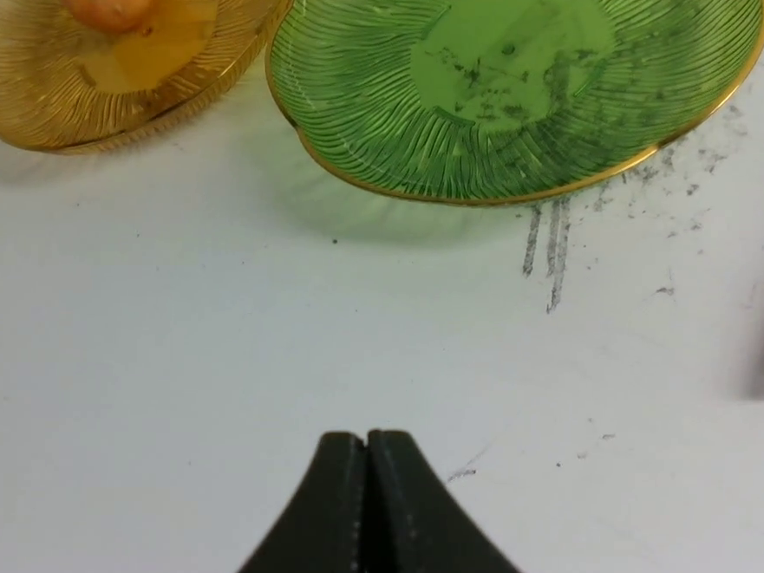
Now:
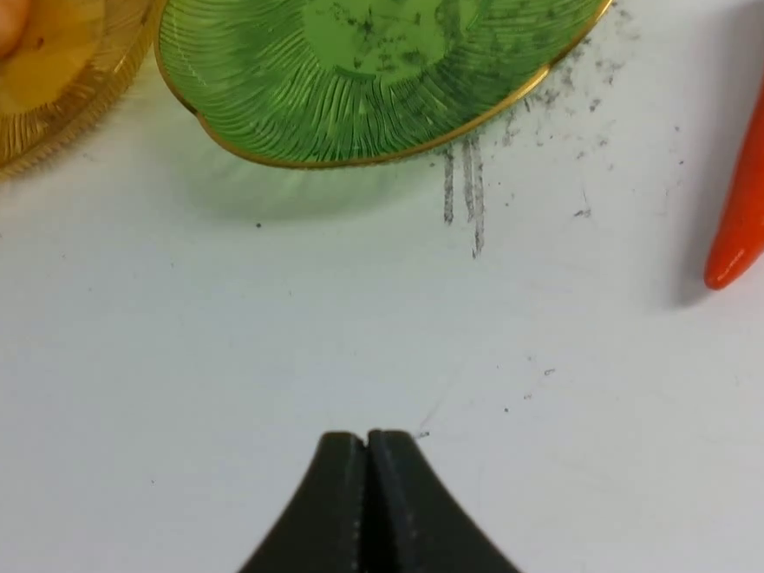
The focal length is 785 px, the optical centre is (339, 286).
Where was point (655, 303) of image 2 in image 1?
[726, 391]
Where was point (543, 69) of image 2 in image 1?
[649, 149]
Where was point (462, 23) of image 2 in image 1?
[570, 89]
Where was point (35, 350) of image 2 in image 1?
[89, 323]
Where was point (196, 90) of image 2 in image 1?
[300, 103]
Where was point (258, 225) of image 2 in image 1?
[335, 241]
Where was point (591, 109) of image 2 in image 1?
[688, 193]
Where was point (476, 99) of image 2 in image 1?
[573, 162]
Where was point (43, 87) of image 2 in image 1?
[145, 73]
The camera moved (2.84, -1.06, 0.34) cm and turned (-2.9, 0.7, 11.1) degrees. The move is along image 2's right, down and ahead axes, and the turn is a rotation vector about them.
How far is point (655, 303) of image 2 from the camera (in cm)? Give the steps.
Same point in image 1: (726, 391)
Lens distortion: small
With the camera's turn undone = (726, 391) rotated by (2.9, -0.7, -11.1) degrees = (722, 276)
Shift in x = 722 - 655 = 67 px
Pixels from centre = 722 - 339 = 383 px
Depth = (focal length × move right - pixels from centre × move ahead) / shift = (785 × 2.84 - 383 × 0.34) / 67 = (2229.4 - 130.22) / 67 = 2099.18 / 67 = 31.3 cm
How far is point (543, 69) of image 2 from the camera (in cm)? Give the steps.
Same point in image 1: (649, 149)
Lens distortion: small
With the camera's turn undone = (649, 149) rotated by (2.9, -0.7, -11.1) degrees = (605, 52)
Shift in x = 605 - 543 = 62 px
Pixels from centre = 605 - 339 = 266 px
Depth = (focal length × move right - pixels from centre × move ahead) / shift = (785 × 2.84 - 266 × 0.34) / 62 = (2229.4 - 90.44) / 62 = 2138.96 / 62 = 34.5 cm
